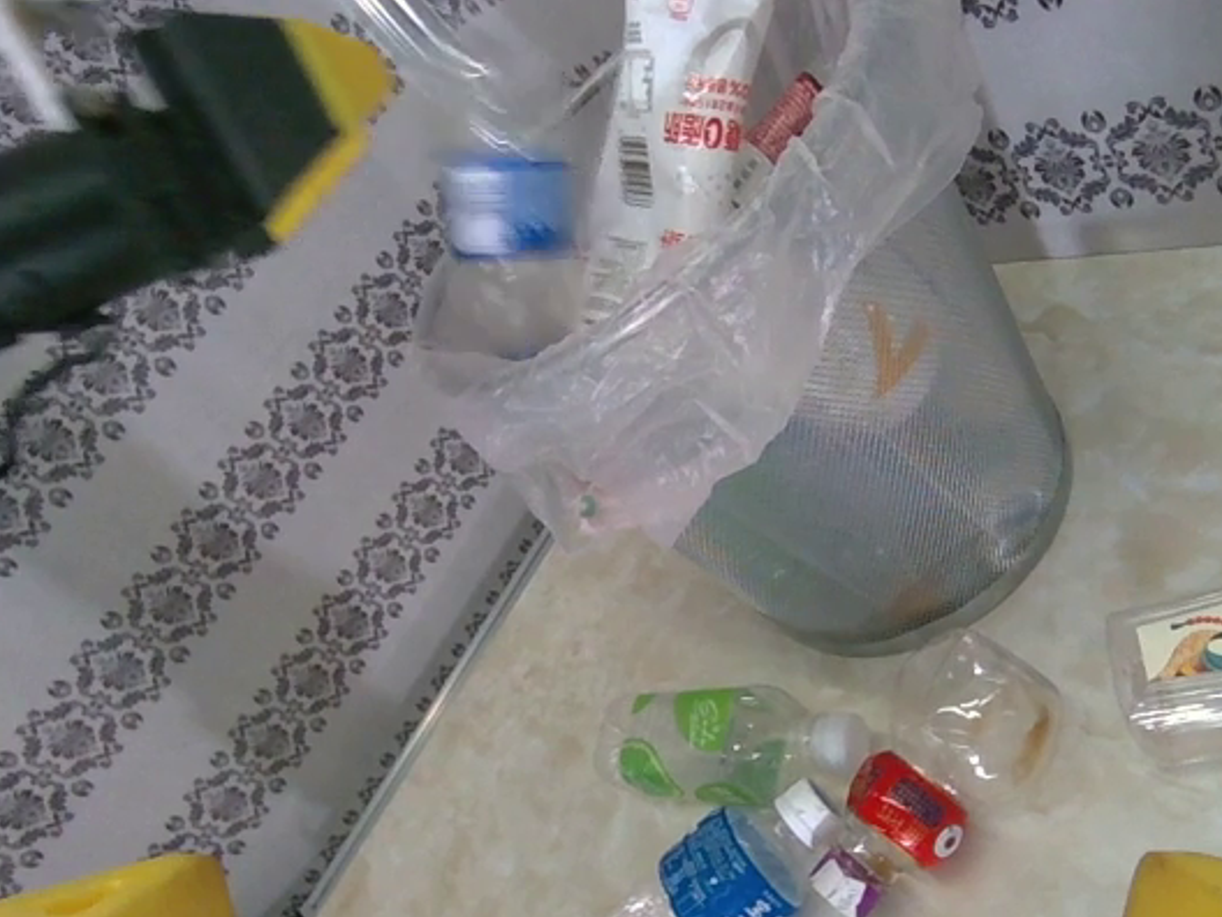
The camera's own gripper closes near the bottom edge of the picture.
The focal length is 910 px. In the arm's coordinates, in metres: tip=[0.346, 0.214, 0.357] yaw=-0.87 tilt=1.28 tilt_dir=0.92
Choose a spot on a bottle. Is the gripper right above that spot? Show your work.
Bottle: at (732, 744)
Going straight down, the gripper lands: below the picture
Error right in the picture ~ -0.169 m
Error up in the picture ~ 0.224 m
Picture right, in the arm's axes = (cos(yaw), sin(yaw)) = (cos(-0.87), sin(-0.87)) = (0.645, -0.764)
Picture up, in the arm's axes = (-sin(yaw), cos(yaw)) = (0.764, 0.645)
Move = error right * picture right + error up * picture up = -0.169 * (0.645, -0.764) + 0.224 * (0.764, 0.645) = (0.062, 0.274) m
Target = tip + move = (0.346, 0.214) + (0.062, 0.274) = (0.408, 0.488) m
Length of the move = sqrt(0.062**2 + 0.274**2) = 0.281 m
Lined up (within 0.02 m)? 0.281 >= 0.02, so no
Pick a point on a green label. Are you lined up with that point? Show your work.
Green label: at (702, 709)
Going straight down, the gripper lands: below the picture
Error right in the picture ~ -0.182 m
Error up in the picture ~ 0.248 m
Picture right, in the arm's axes = (cos(yaw), sin(yaw)) = (cos(-0.87), sin(-0.87)) = (0.645, -0.764)
Picture up, in the arm's axes = (-sin(yaw), cos(yaw)) = (0.764, 0.645)
Move = error right * picture right + error up * picture up = -0.182 * (0.645, -0.764) + 0.248 * (0.764, 0.645) = (0.072, 0.299) m
Target = tip + move = (0.346, 0.214) + (0.072, 0.299) = (0.418, 0.513) m
Length of the move = sqrt(0.072**2 + 0.299**2) = 0.308 m
Lined up (within 0.02 m)? 0.308 >= 0.02, so no
